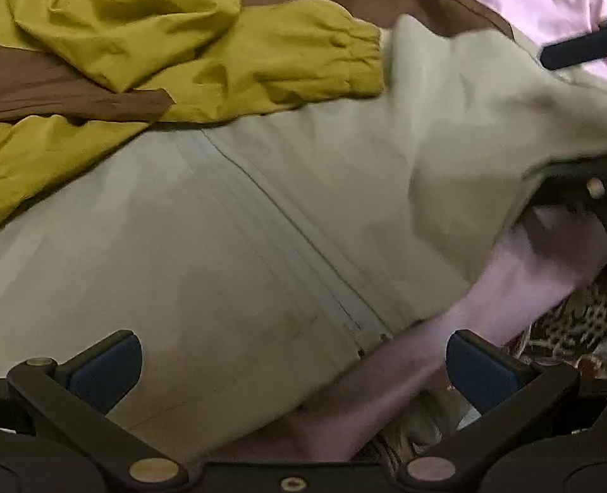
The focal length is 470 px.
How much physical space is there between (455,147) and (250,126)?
12.2cm

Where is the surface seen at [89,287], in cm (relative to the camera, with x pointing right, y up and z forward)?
(-9.8, -2.0, 20.3)

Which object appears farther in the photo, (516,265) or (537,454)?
(516,265)

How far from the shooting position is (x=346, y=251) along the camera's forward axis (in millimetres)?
205

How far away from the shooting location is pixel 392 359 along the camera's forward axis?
0.583 ft

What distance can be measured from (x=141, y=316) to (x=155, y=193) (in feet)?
0.274

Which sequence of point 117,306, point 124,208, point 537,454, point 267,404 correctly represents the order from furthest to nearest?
point 124,208
point 117,306
point 267,404
point 537,454

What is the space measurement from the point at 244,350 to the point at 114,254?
0.087 metres

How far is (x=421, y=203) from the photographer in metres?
0.223

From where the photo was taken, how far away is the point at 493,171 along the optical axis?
0.229 m

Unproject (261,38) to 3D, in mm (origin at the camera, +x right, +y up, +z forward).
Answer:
(-26, 131, 280)

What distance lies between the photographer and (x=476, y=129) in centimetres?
25.5

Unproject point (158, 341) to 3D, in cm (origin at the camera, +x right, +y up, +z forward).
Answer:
(-5.8, -3.8, 18.1)

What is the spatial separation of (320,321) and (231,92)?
157 millimetres

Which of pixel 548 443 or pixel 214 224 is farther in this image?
pixel 214 224

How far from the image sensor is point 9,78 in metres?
0.296

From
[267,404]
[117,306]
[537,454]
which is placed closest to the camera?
[537,454]

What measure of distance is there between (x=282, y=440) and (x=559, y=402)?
10.7 cm

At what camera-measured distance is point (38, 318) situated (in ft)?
0.625

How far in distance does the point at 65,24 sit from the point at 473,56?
1.056 ft

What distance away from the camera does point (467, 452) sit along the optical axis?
6.5 cm

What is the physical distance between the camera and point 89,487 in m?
0.053
